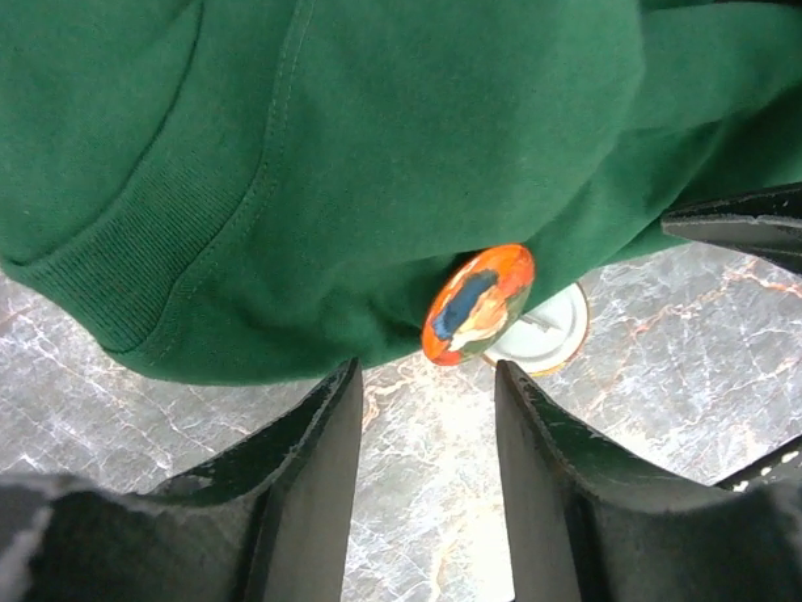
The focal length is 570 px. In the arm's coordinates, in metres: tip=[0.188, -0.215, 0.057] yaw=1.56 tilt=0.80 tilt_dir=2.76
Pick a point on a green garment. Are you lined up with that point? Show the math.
Green garment: pixel (232, 159)
Spot straight below the gripper: (402, 356)
Offset right in the picture ≈ -0.047 m
Offset up in the picture ≈ 0.055 m
Picture right, in the arm's axes = (cos(yaw), sin(yaw)) = (cos(1.56), sin(1.56)) = (0.011, 1.000)
Picture up, in the arm's axes = (-sin(yaw), cos(yaw)) = (-1.000, 0.011)
Move = offset right × picture right + offset up × picture up = -0.047 × (0.011, 1.000) + 0.055 × (-1.000, 0.011) = (-0.056, -0.046) m
Target = tip + move = (0.188, -0.215) + (-0.056, -0.046) = (0.132, -0.261) m
Distance to move = √((-0.056)² + (-0.046)²) = 0.072 m
Lined up (within 0.02 m)? 0.072 ≥ 0.02, so no
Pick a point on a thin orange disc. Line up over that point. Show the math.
Thin orange disc: pixel (475, 312)
Spot straight below the gripper: (402, 356)
Offset right in the picture ≈ 0.018 m
Offset up in the picture ≈ 0.014 m
Picture right, in the arm's axes = (cos(yaw), sin(yaw)) = (cos(1.56), sin(1.56)) = (0.011, 1.000)
Picture up, in the arm's axes = (-sin(yaw), cos(yaw)) = (-1.000, 0.011)
Move = offset right × picture right + offset up × picture up = 0.018 × (0.011, 1.000) + 0.014 × (-1.000, 0.011) = (-0.014, 0.018) m
Target = tip + move = (0.188, -0.215) + (-0.014, 0.018) = (0.174, -0.197) m
Distance to move = √((-0.014)² + 0.018²) = 0.023 m
Lined up to begin with (within 0.02 m)? 0.023 ≥ 0.02, so no
